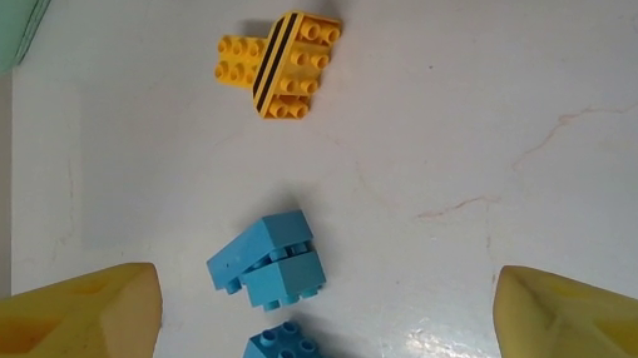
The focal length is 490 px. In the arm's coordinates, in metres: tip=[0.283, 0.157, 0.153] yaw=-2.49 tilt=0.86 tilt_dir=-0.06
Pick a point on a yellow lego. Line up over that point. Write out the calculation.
Yellow lego: pixel (237, 58)
Going straight down, the gripper lands at: (555, 207)
Offset right in the image ≈ -0.180 m
Offset up in the image ≈ 0.077 m
Image right, in the arm's axes = (cos(yaw), sin(yaw)) = (cos(-2.49), sin(-2.49)) = (-0.795, -0.606)
Image up, in the arm's axes = (-sin(yaw), cos(yaw)) = (0.606, -0.795)
Move = offset right * image right + offset up * image up = -0.180 * (-0.795, -0.606) + 0.077 * (0.606, -0.795) = (0.190, 0.048) m
New position = tip + move = (0.283, 0.157) + (0.190, 0.048) = (0.473, 0.205) m
Distance to move = sqrt(0.190^2 + 0.048^2) = 0.196 m
Lined up already (within 0.02 m)? 0.196 >= 0.02, so no
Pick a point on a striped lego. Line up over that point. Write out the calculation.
Striped lego: pixel (287, 69)
Going straight down, the gripper lands at: (555, 207)
Offset right in the image ≈ -0.128 m
Offset up in the image ≈ 0.065 m
Image right, in the arm's axes = (cos(yaw), sin(yaw)) = (cos(-2.49), sin(-2.49)) = (-0.795, -0.606)
Image up, in the arm's axes = (-sin(yaw), cos(yaw)) = (0.606, -0.795)
Move = offset right * image right + offset up * image up = -0.128 * (-0.795, -0.606) + 0.065 * (0.606, -0.795) = (0.141, 0.026) m
New position = tip + move = (0.283, 0.157) + (0.141, 0.026) = (0.424, 0.183) m
Distance to move = sqrt(0.141^2 + 0.026^2) = 0.143 m
Lined up already (within 0.02 m)? 0.143 >= 0.02, so no
